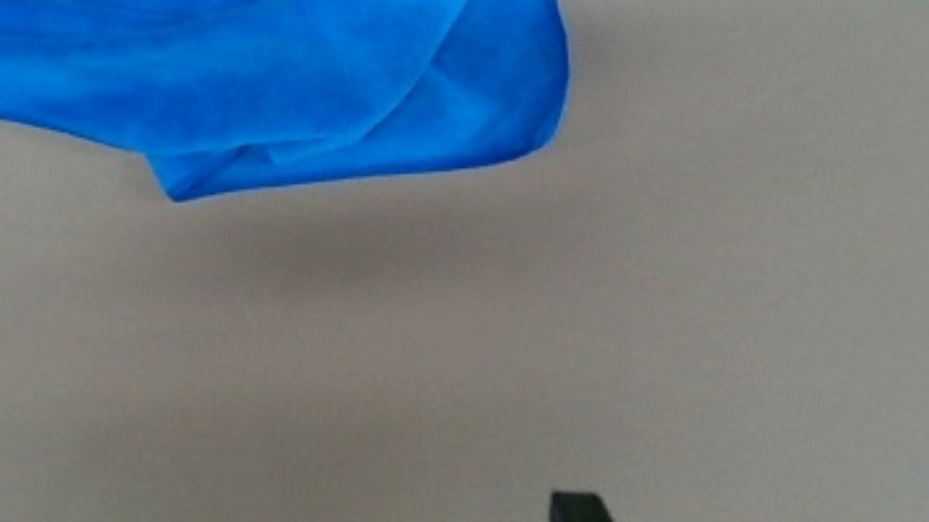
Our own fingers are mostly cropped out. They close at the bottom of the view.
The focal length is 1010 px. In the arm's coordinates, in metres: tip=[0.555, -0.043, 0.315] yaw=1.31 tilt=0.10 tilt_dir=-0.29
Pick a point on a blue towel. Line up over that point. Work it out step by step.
Blue towel: at (229, 61)
Where the gripper would land: (298, 144)
Error right in the picture ≈ -0.028 m
Error up in the picture ≈ 0.038 m
Picture right, in the arm's axes = (cos(yaw), sin(yaw)) = (cos(1.31), sin(1.31)) = (0.258, 0.966)
Picture up, in the arm's axes = (-sin(yaw), cos(yaw)) = (-0.966, 0.258)
Move = error right * picture right + error up * picture up = -0.028 * (0.258, 0.966) + 0.038 * (-0.966, 0.258) = (-0.044, -0.017) m
New position = tip + move = (0.555, -0.043) + (-0.044, -0.017) = (0.511, -0.060) m
Length of the move = sqrt((-0.044)^2 + (-0.017)^2) = 0.047 m
Lined up before the move (within 0.02 m)? 0.047 >= 0.02, so no
